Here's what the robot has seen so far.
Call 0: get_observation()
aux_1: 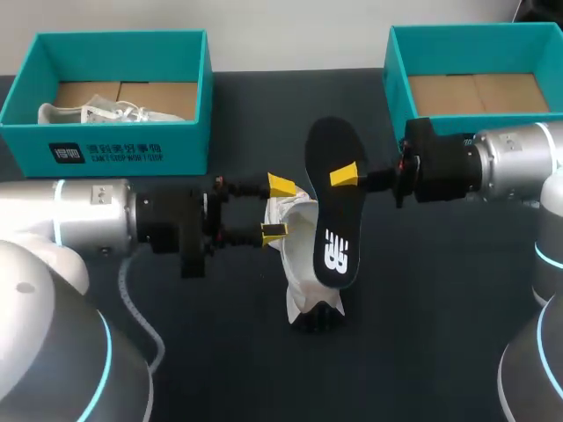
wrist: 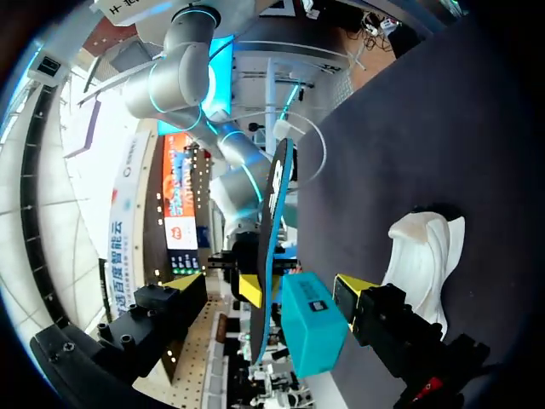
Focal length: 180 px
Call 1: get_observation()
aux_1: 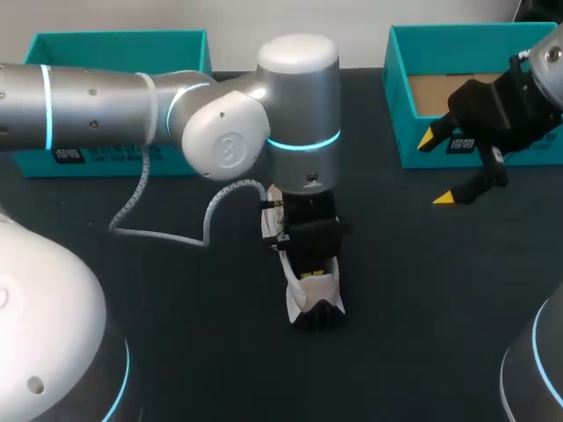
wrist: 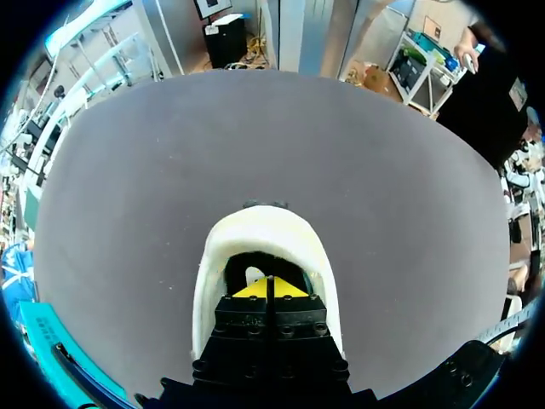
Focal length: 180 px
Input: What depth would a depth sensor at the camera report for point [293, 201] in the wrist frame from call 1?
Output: 0.193 m.
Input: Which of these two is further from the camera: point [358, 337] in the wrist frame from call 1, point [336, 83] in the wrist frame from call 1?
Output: Point [336, 83] in the wrist frame from call 1.
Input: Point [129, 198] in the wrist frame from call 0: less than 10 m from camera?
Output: Yes.
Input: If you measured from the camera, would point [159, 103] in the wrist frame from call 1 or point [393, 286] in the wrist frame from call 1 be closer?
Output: Point [393, 286] in the wrist frame from call 1.
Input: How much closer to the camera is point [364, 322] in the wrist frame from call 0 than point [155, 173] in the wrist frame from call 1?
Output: 0.144 m.
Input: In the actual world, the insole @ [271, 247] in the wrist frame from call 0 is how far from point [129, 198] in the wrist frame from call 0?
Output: 7.765 m.
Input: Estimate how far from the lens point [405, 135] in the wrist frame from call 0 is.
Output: 0.244 m.
